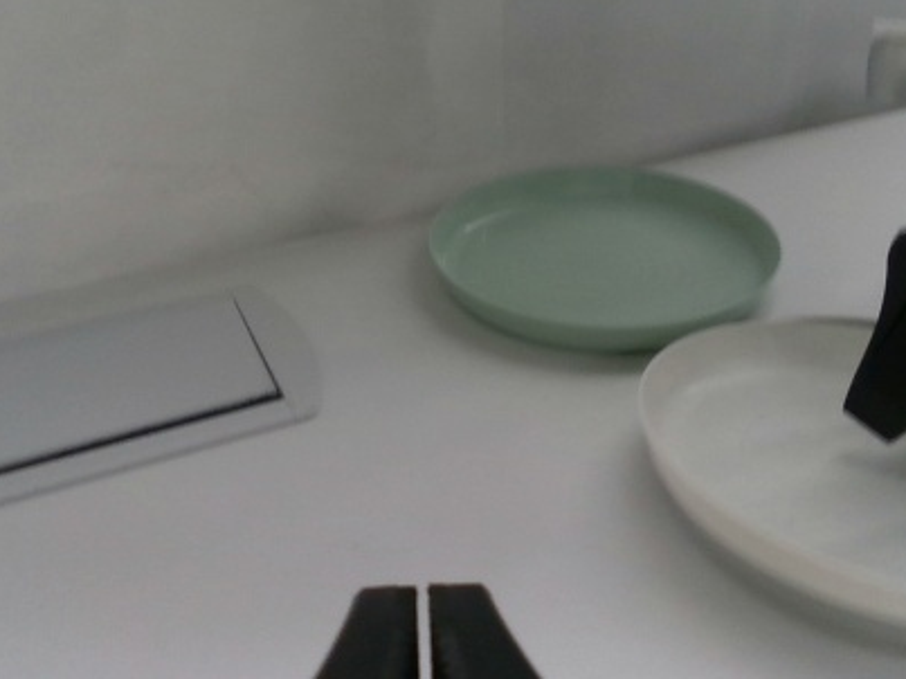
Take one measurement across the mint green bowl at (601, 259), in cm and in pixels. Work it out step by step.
Real size ≈ 17.3 cm
Edge pixels: (432, 258), (778, 258)
Size in the image = 778 − 432 = 346 px
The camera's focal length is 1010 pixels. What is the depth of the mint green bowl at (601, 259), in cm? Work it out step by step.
Distance = focal length × real size / size in the image = 1010 × 17.3 / 346 = 50.5 cm
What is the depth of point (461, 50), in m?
0.568
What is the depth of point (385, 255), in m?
0.538
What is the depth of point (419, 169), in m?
0.596
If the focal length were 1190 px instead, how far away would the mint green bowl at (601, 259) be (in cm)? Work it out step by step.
Distance = focal length × real size / size in the image = 1190 × 17.3 / 346 = 59.5 cm
